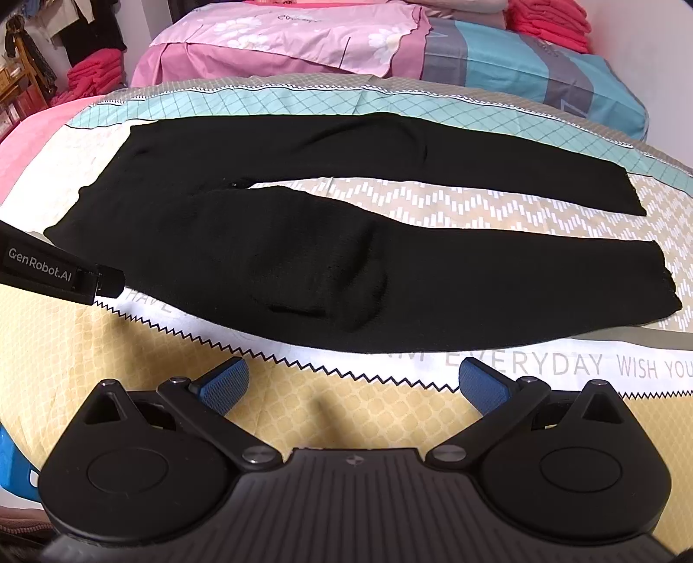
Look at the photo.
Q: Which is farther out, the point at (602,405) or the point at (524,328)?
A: The point at (524,328).
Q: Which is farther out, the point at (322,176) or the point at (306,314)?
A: The point at (322,176).
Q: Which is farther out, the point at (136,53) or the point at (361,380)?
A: The point at (136,53).
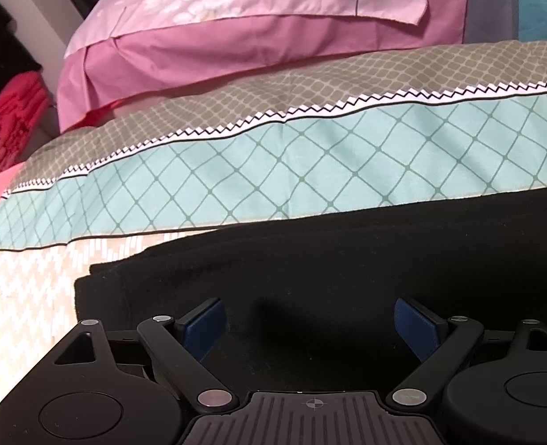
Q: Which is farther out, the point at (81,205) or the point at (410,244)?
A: The point at (81,205).
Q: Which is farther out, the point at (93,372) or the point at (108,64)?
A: The point at (108,64).
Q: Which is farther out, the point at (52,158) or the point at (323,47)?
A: The point at (323,47).
